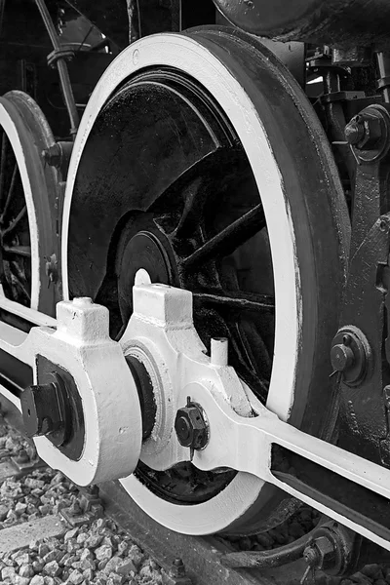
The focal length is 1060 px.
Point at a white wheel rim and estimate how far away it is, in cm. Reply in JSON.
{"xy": [280, 253], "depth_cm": 248.6}
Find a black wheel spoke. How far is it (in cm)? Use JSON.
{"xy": [198, 187], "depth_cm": 289.3}
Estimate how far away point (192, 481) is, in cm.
303.1
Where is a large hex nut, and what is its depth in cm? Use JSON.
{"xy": [191, 426], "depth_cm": 266.0}
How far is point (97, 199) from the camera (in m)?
3.311
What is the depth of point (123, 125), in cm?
307.6
